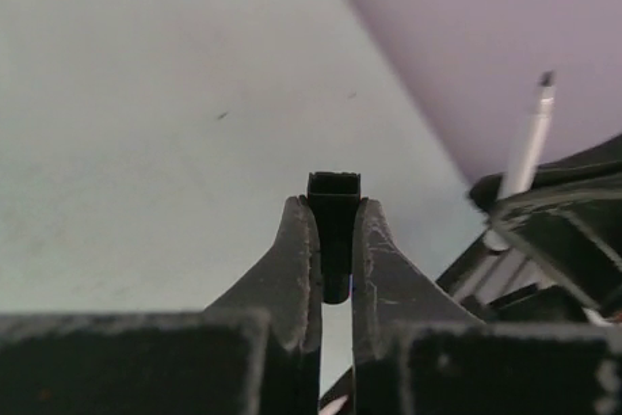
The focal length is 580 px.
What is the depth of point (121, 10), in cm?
51.8
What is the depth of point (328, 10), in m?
0.80
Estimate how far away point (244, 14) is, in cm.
65.2
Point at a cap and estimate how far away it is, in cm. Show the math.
Position in the image: (334, 191)
Edge pixels: (334, 172), (334, 303)
Size in the image = 303 − 172 = 131 px
True size ≈ 3.1 cm
Depth = focal length × true size ÷ size in the image = 580 × 3.1 ÷ 131 = 13.7 cm
